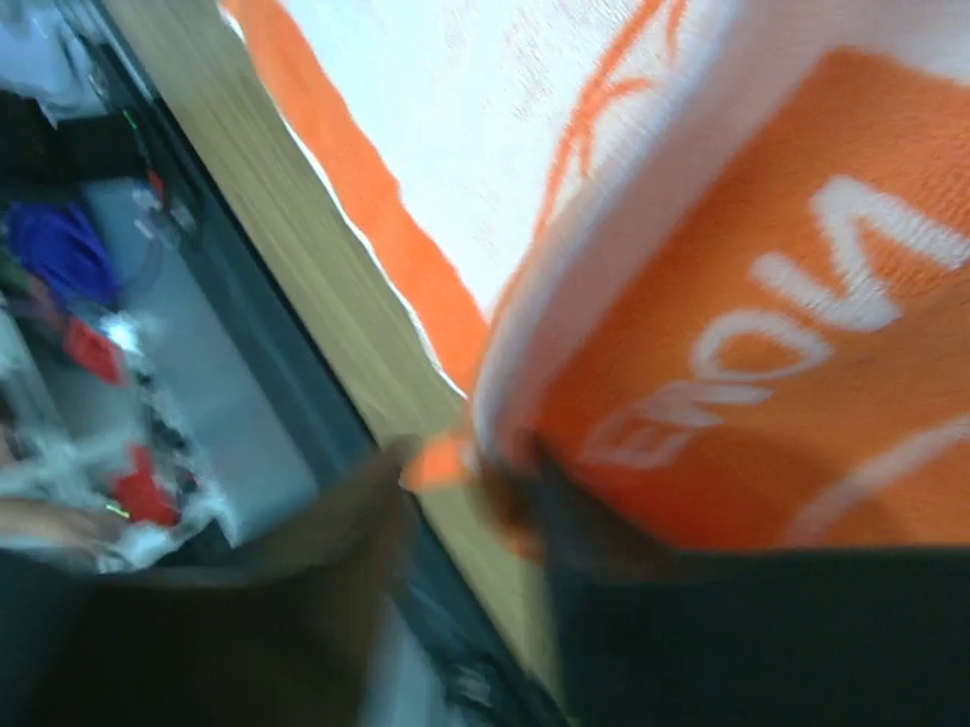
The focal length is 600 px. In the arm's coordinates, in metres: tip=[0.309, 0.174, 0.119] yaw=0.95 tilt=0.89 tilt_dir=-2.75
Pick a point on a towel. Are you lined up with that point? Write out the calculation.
Towel: pixel (758, 303)
Where the gripper would land if lowered straight down: (666, 340)
Error right in the image ~ 0.039 m
Error up in the image ~ 0.030 m
Image right, in the arm's axes = (cos(yaw), sin(yaw)) = (cos(0.95), sin(0.95)) = (0.582, 0.813)
Image up, in the arm's axes = (-sin(yaw), cos(yaw)) = (-0.813, 0.582)
Move = error right * image right + error up * image up = 0.039 * (0.582, 0.813) + 0.030 * (-0.813, 0.582) = (-0.002, 0.049) m
New position = tip + move = (0.309, 0.174) + (-0.002, 0.049) = (0.307, 0.223) m
Length of the move = sqrt((-0.002)**2 + 0.049**2) = 0.049 m
Lined up (within 0.02 m)? 0.049 >= 0.02, so no
